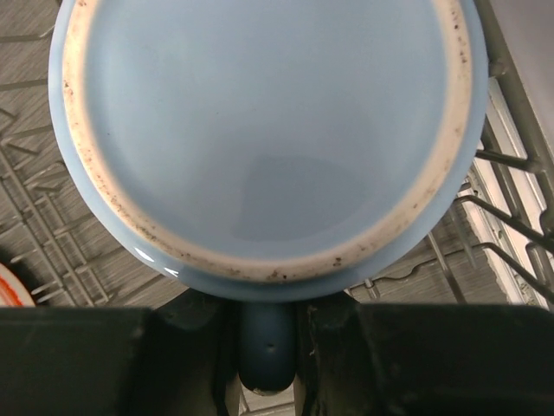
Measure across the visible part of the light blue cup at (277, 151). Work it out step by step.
Real size ≈ 9.6 cm
Edge pixels: (61, 151), (474, 151)
Apparent size = 474 - 61 = 413 px
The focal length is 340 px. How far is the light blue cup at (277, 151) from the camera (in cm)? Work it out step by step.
Depth = focal length × real size / apparent size = 340 × 9.6 / 413 = 7.9 cm
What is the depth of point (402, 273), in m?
0.20
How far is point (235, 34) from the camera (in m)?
0.08
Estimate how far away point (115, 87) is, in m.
0.08
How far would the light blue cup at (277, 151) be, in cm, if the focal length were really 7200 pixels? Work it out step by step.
Depth = focal length × real size / apparent size = 7200 × 9.6 / 413 = 167.4 cm
